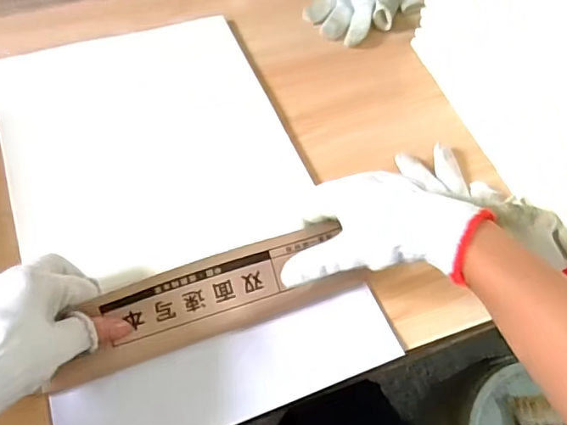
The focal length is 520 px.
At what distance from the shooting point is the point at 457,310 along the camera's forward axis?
428 millimetres

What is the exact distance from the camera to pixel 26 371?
0.320m

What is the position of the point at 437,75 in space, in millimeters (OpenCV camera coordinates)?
(177, -156, 592)

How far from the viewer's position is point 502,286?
0.315 meters

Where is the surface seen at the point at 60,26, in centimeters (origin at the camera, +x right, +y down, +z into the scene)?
(-25.7, -21.5, 61.6)

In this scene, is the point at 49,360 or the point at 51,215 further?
the point at 51,215

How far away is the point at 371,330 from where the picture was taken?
0.421m

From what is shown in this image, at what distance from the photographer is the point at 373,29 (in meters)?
0.639

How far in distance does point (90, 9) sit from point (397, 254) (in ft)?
1.627

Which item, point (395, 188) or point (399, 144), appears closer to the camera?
point (395, 188)

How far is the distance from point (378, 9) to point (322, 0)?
8.0cm

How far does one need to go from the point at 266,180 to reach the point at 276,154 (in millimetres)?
33

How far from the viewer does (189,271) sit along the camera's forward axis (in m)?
0.401

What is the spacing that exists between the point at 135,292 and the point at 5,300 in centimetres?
8.8

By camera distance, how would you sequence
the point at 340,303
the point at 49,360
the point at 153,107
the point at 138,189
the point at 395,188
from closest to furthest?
the point at 49,360
the point at 395,188
the point at 340,303
the point at 138,189
the point at 153,107

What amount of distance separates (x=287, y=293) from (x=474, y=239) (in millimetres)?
158

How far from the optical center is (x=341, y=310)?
0.433 meters

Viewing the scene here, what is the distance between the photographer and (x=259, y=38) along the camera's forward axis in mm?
619

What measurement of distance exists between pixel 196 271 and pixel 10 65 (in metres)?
0.337

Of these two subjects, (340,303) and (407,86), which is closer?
(340,303)

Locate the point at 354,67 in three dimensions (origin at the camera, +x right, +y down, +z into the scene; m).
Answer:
(0.083, -0.168, 0.602)

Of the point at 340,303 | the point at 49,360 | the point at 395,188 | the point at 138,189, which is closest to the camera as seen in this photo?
the point at 49,360

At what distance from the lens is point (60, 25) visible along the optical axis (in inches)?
24.29
